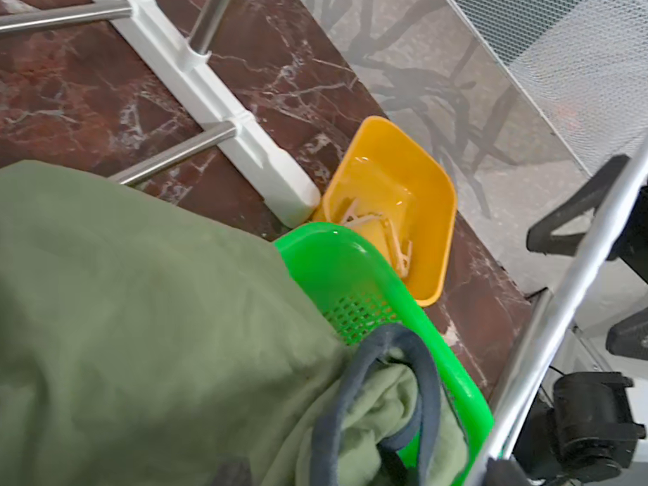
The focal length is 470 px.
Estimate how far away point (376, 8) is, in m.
0.807
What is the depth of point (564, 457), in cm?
47.8
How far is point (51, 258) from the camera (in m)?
0.271
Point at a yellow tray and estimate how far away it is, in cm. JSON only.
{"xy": [421, 206], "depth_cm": 66.6}
